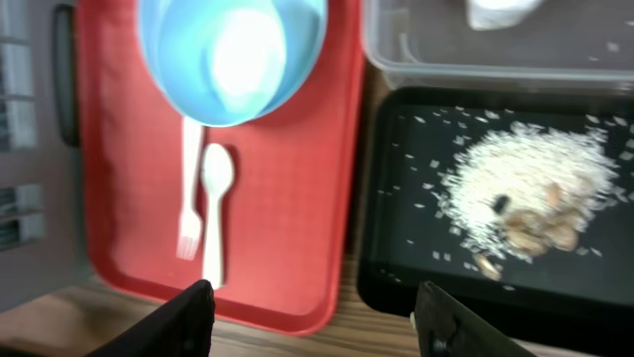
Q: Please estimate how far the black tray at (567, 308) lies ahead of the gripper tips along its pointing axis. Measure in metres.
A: It's 0.129 m.
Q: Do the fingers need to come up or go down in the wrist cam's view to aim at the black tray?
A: In the picture, down.
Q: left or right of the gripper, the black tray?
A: Confirmed: right.
